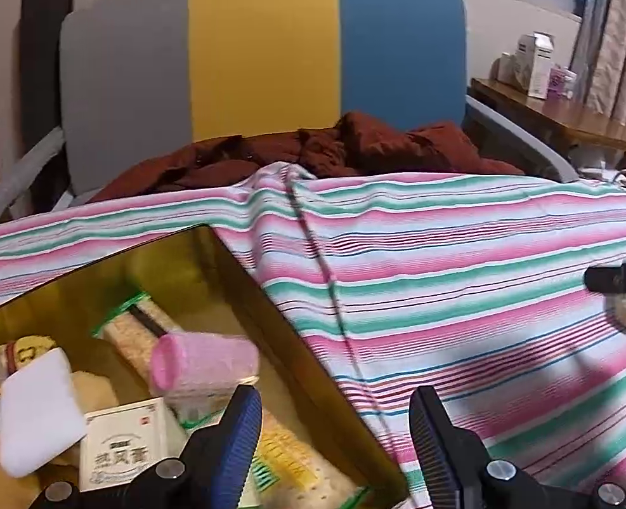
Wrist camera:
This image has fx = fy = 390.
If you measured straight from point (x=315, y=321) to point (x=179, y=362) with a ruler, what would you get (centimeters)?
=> around 12.6 cm
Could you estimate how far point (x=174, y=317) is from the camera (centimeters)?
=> around 31.7 cm
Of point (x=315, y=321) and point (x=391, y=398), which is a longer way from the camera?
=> point (x=315, y=321)
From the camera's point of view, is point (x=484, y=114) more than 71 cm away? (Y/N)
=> Y
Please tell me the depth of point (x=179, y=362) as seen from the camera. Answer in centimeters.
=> around 19.8 cm
